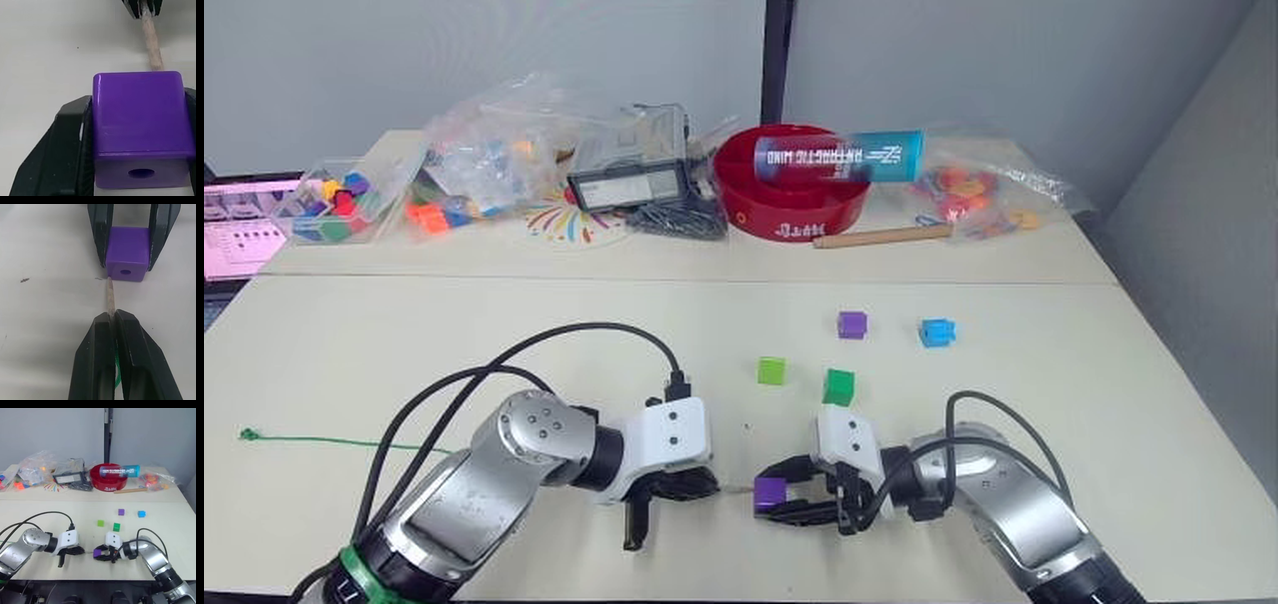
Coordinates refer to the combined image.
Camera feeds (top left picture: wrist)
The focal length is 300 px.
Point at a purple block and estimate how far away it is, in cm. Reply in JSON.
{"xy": [144, 126], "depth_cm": 8.2}
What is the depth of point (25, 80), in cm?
12.3
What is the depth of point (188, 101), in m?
0.087
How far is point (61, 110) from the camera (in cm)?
8.2
